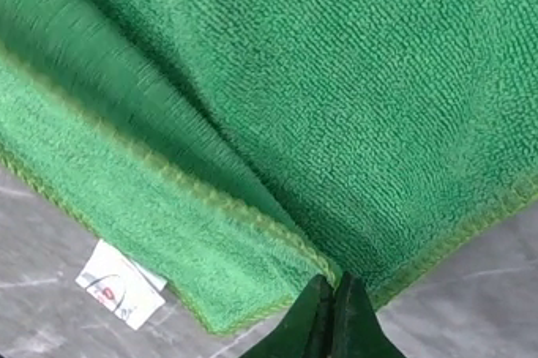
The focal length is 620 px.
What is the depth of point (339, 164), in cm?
14.5
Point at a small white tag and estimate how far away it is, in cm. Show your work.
Location: (119, 281)
Opposite edges: (86, 264), (155, 308)
Span in the image = √((155 - 86)² + (308 - 264)²) = 82 px
Physical span ≈ 2.8 cm
Depth = focal length · physical span / span in the image = 620 · 2.8 / 82 = 21.2 cm
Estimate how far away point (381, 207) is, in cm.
14.8
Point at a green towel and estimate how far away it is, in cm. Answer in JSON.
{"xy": [284, 60], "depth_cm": 13.4}
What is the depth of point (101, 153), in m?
0.160
